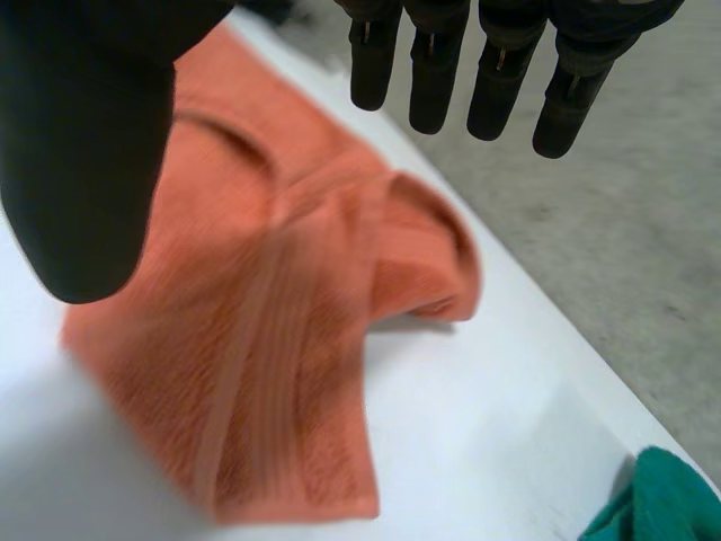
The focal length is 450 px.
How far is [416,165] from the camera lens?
2.207 feet

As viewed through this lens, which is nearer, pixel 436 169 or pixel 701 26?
pixel 701 26

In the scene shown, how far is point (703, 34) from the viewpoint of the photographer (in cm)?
50.3

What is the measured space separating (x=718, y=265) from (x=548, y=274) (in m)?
0.194

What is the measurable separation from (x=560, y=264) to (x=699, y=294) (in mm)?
163

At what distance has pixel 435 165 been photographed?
705 millimetres

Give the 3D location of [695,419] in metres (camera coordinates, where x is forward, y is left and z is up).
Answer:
(0.565, -0.436, -0.197)

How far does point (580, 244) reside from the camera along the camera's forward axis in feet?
1.997

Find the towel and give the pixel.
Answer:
(272, 337)

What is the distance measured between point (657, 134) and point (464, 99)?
0.841ft

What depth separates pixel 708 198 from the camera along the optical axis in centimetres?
52.3

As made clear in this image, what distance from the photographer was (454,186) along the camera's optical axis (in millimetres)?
694

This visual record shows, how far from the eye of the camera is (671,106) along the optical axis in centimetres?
52.8

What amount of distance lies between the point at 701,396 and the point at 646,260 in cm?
18.4

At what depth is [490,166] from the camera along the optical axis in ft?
2.160

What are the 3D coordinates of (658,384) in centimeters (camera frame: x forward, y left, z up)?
(58.3, -40.0, -15.7)
